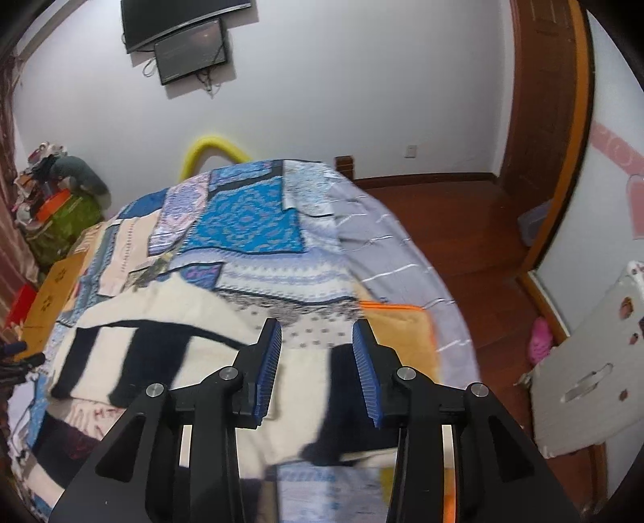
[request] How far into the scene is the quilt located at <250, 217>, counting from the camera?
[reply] 553mm
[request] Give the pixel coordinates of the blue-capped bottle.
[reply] This photo doesn't show any blue-capped bottle.
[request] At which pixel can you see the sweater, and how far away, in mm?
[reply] <161, 353>, 259mm
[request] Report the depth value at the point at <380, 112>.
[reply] 1261mm
